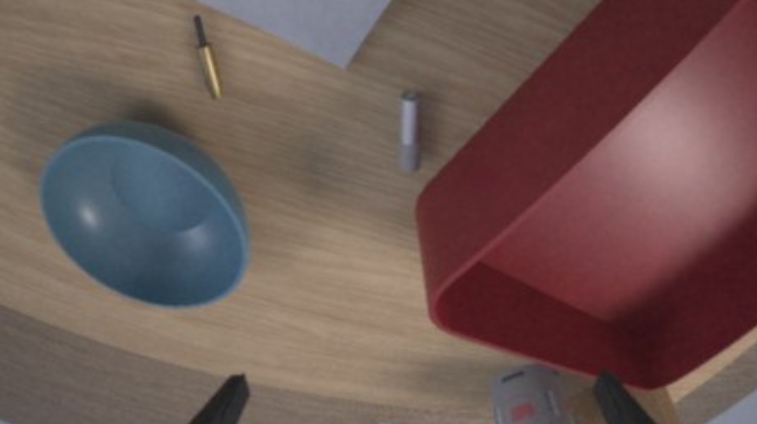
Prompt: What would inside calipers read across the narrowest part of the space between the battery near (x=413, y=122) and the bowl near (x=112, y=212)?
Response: 10.0 cm.

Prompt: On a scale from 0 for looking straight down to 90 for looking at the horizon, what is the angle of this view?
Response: 42°.

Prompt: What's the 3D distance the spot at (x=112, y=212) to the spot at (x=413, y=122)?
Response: 23.5 cm.

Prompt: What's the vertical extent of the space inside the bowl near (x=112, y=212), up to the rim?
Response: 4.7 cm.

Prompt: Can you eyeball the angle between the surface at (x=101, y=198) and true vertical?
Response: 56°.

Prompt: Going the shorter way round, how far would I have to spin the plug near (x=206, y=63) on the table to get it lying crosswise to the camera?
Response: 85°.

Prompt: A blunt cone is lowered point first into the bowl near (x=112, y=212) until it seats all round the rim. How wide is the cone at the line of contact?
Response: 14.6 cm.

